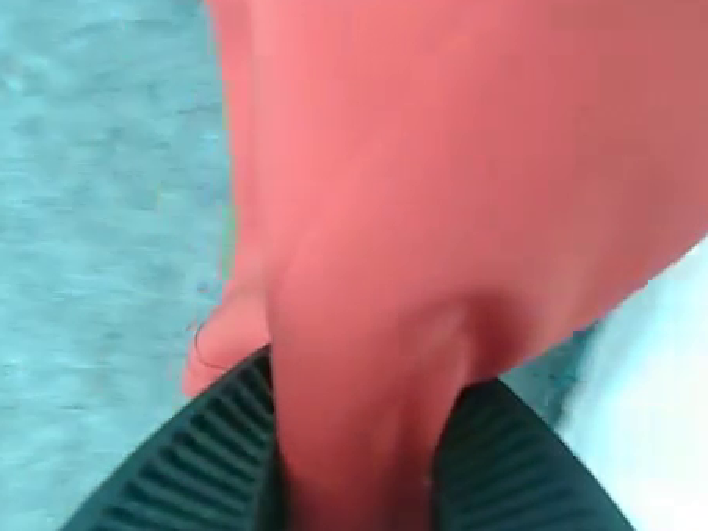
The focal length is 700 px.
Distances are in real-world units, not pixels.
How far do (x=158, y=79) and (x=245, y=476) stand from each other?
191mm

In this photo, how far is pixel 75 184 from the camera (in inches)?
10.36

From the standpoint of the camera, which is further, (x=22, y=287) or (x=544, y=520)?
(x=22, y=287)

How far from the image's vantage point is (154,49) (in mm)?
252

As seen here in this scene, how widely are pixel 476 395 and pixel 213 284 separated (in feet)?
0.566

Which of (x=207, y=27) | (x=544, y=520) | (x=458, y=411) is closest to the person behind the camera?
(x=544, y=520)

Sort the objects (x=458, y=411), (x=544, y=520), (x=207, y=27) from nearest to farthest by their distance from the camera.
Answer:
(x=544, y=520), (x=458, y=411), (x=207, y=27)

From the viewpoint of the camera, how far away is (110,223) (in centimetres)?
26.6

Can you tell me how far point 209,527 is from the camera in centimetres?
8.8

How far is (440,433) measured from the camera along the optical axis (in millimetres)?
107

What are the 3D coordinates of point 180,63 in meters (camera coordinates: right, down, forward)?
(-0.061, -0.071, 0.253)

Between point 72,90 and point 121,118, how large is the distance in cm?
1.9

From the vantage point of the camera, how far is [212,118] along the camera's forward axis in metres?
0.256

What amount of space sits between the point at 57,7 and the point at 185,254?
0.096m

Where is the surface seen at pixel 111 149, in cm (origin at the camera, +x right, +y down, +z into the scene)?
(-8.6, -4.2, 26.0)

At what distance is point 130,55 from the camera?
253 millimetres

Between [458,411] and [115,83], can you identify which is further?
[115,83]

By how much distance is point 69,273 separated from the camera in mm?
270

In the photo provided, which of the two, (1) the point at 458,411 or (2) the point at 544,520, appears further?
(1) the point at 458,411

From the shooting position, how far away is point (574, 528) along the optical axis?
85 mm

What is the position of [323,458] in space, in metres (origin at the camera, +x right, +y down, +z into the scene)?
(-0.004, 0.029, 0.109)

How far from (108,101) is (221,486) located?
196 millimetres
